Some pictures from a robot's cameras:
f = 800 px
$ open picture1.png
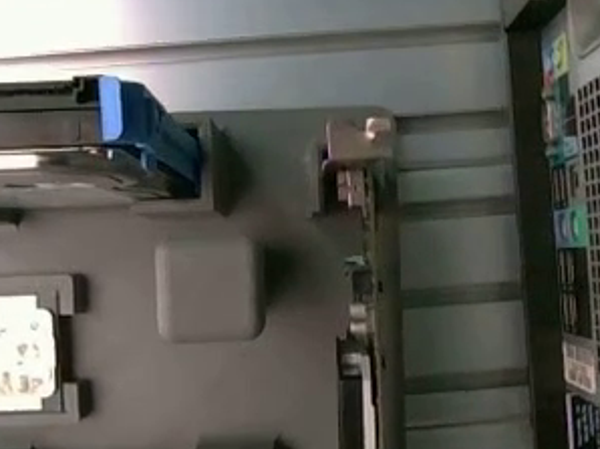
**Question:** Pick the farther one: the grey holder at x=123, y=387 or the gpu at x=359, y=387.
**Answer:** It would be the grey holder.

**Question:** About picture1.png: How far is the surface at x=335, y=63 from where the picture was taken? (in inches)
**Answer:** 14.4 inches from the camera.

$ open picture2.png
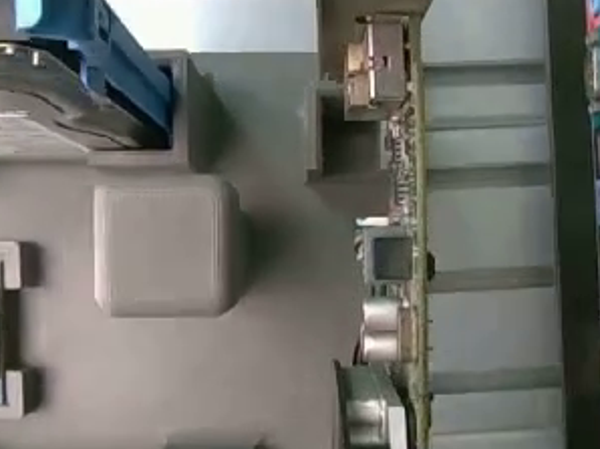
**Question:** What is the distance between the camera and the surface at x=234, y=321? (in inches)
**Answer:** Somewhere near 11.9 inches.

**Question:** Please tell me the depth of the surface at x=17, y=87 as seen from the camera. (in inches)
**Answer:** Roughly 6.8 inches from the viewpoint.

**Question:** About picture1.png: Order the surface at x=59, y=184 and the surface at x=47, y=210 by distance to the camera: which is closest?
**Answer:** Should be the surface at x=59, y=184.

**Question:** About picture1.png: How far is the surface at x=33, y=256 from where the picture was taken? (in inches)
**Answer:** Somewhere near 14.1 inches.

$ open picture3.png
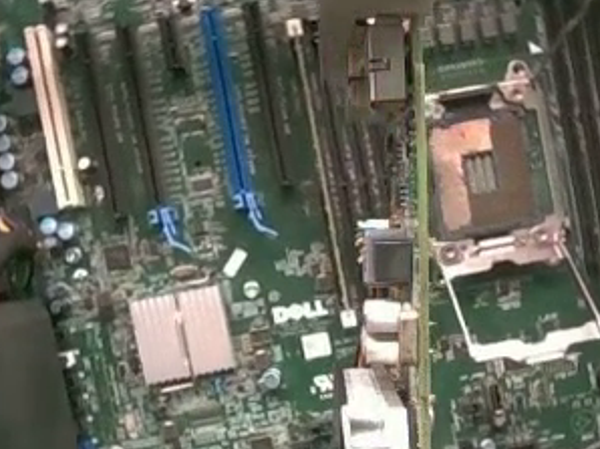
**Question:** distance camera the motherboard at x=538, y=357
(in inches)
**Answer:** Maybe 13.0 inches.

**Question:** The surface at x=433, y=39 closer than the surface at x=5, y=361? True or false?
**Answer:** false

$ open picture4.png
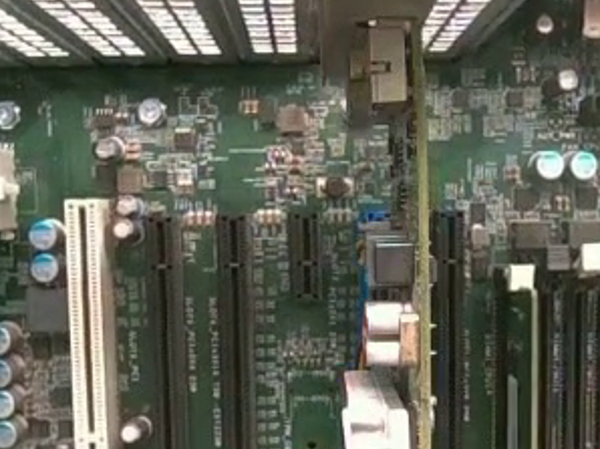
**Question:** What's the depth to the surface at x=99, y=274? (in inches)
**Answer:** Its depth is about 8.8 inches.

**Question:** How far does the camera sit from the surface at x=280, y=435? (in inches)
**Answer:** 9.2 inches, roughly.

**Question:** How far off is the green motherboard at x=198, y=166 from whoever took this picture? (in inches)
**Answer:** 9.2 inches.

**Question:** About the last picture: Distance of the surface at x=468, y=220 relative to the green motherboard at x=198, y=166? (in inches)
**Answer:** 3.2 inches

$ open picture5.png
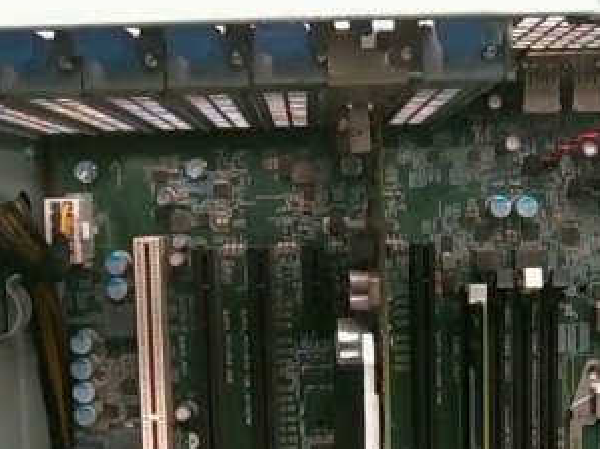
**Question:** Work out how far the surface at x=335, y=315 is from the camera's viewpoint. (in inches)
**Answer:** It's roughly 11.9 inches from the lens.

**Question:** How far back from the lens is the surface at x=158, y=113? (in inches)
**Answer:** I'd say 9.6 inches.

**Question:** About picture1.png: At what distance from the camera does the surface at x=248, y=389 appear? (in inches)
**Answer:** It's roughly 14.0 inches from the lens.

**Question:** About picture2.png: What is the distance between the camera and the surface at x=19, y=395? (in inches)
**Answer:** It's roughly 11.4 inches from the lens.

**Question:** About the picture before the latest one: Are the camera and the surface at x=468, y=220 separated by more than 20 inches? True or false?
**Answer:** false

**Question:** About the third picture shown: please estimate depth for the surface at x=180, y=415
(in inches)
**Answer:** Its depth is about 15.3 inches.

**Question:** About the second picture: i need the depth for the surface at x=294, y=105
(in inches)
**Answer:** About 12.0 inches from the camera.

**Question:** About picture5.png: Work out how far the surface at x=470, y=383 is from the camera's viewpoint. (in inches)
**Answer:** Roughly 11.6 inches.

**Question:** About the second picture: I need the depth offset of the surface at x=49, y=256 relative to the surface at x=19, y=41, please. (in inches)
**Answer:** Looks like 5.8 inches.

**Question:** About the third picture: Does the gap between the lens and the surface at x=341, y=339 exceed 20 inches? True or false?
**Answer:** false

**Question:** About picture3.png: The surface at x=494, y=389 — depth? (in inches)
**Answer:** I'd estimate 14.6 inches.

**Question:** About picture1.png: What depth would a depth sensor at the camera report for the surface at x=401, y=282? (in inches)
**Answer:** Estimated at 14.2 inches.

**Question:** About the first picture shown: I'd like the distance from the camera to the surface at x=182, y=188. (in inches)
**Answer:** Depth: 12.5 inches.

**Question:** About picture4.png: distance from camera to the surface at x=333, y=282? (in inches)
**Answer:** 9.2 inches.

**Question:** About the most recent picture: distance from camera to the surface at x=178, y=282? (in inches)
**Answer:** Roughly 12.0 inches.

